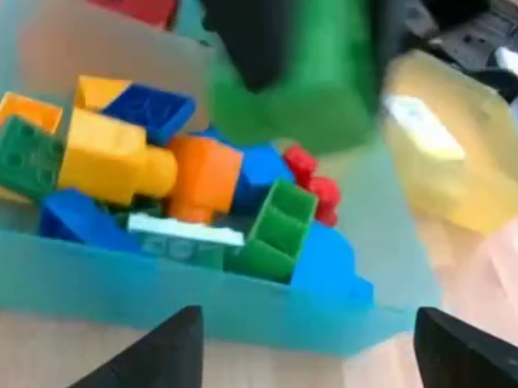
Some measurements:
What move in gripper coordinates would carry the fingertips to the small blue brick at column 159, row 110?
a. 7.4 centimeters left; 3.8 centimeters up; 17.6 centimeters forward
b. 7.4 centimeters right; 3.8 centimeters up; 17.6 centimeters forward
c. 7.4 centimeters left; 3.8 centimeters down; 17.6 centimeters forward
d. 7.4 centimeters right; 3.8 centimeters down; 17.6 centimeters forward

a

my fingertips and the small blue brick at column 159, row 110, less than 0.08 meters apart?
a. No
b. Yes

a

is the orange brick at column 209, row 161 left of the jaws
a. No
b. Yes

b

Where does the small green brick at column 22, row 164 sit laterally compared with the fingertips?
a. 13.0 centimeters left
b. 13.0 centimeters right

a

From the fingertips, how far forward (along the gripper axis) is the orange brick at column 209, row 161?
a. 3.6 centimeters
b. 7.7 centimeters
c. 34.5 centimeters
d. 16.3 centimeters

d

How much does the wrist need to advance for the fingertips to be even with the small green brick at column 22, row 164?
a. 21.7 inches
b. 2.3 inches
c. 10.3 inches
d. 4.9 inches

d

